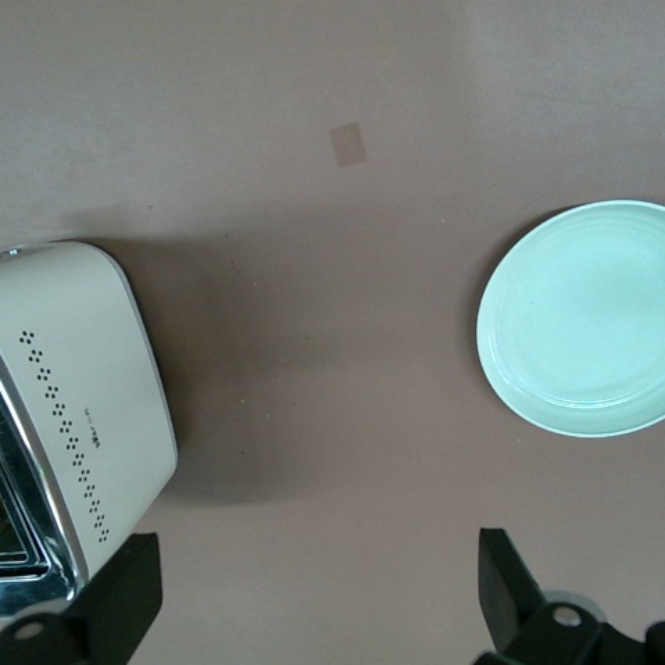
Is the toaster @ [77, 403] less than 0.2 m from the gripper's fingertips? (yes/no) no
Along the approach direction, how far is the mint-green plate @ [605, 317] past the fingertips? 0.281 m
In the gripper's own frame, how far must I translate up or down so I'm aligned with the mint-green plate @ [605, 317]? up: 0.056 m
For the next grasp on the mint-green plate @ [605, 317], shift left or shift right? right
